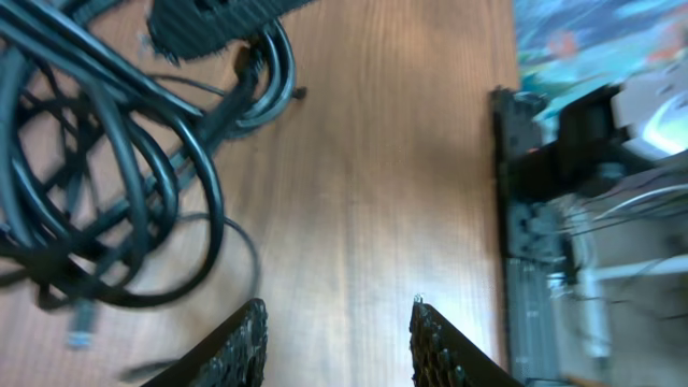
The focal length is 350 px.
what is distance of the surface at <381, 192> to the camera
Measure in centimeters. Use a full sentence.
The camera sees the surface at <381, 192> at a depth of 40.4 cm.
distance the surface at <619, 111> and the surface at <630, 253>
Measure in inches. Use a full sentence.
A string stretched from the surface at <619, 111> to the surface at <630, 253> would measure 71.3 in.
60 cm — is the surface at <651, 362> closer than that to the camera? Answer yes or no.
no
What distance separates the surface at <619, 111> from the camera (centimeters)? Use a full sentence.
The surface at <619, 111> lies at roughly 30.6 cm from the camera.
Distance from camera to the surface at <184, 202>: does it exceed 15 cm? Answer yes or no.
yes
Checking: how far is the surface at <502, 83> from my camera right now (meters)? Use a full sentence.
The surface at <502, 83> appears at a camera distance of 0.531 m.
